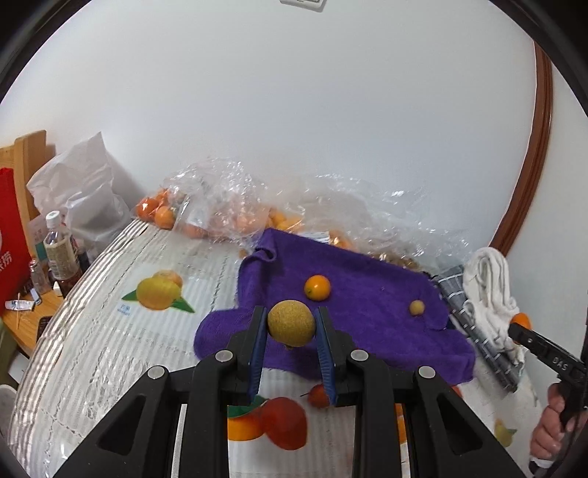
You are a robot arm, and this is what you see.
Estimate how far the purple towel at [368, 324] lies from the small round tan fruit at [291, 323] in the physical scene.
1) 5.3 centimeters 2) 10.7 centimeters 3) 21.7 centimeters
3
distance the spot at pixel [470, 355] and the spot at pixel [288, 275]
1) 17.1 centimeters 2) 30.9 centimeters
2
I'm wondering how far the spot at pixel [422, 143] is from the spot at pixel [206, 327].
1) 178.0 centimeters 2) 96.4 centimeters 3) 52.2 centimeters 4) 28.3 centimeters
3
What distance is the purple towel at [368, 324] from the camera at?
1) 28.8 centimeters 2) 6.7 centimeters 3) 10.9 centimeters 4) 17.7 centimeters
1
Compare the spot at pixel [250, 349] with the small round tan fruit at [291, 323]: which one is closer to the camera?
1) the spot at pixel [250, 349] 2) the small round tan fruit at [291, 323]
1
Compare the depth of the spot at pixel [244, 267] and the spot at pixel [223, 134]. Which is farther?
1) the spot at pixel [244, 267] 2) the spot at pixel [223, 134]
2
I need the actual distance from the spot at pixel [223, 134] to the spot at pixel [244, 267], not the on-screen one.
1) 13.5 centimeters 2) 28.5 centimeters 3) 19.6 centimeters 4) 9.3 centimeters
2
